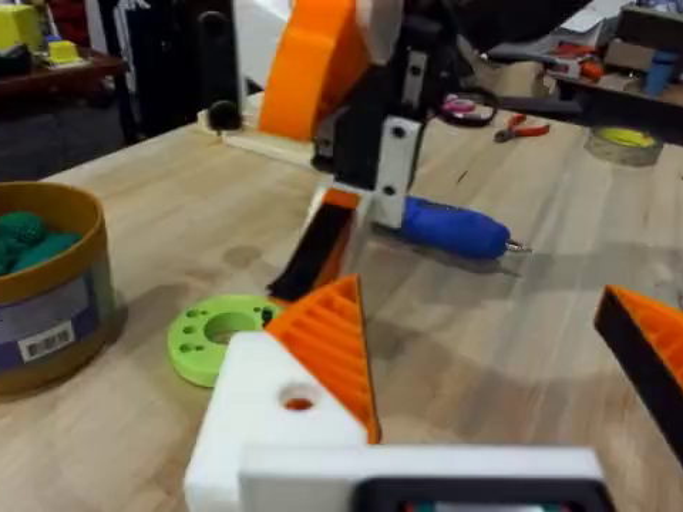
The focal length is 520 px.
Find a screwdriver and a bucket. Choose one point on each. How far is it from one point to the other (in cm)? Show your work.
Screwdriver: at (447, 228), depth: about 50.8 cm
Bucket: at (12, 329), depth: about 31.2 cm
Gap across the image: about 30.3 cm
Depth gap = 50.8 - 31.2 = 19.6 cm
Distance = sqrt(gap across the image^2 + depth gap^2) = sqrt(30.3^2 + 19.6^2) = 36.1 cm
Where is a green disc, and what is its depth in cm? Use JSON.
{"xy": [226, 315], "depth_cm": 40.2}
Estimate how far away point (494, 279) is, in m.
0.50
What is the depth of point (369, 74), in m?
0.26
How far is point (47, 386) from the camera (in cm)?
35.6
